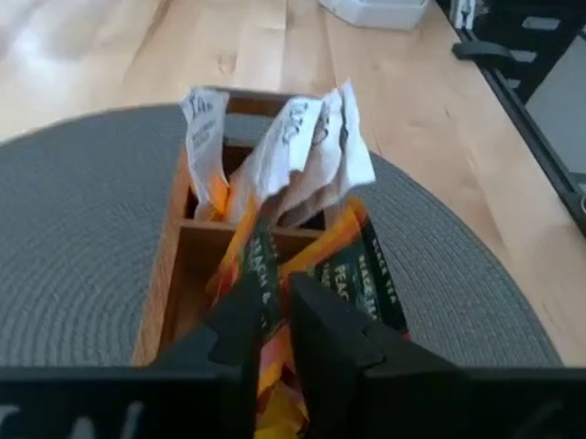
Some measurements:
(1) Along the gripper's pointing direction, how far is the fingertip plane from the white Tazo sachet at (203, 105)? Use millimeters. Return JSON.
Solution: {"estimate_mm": 108}
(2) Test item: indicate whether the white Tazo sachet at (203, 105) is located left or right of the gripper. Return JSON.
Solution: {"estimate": "left"}
